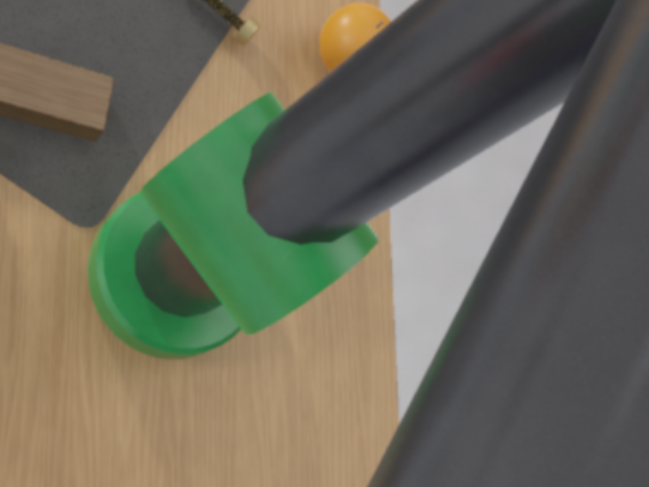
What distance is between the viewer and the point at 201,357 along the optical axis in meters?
0.68

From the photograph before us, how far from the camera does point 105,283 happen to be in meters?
0.62

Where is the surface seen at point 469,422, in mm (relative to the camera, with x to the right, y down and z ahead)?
(35, 44, 227)

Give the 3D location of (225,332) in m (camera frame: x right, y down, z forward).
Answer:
(-0.072, 0.064, 0.651)

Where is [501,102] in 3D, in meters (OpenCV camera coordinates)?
(0.072, -0.058, 0.389)

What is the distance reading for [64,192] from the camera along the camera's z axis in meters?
0.66

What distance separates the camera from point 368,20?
751mm

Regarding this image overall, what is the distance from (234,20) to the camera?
743 mm

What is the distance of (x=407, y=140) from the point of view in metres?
0.41

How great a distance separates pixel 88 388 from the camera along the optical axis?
62.9 cm

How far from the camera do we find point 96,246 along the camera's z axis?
2.070 ft

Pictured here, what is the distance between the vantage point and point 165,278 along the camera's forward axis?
58.7 cm
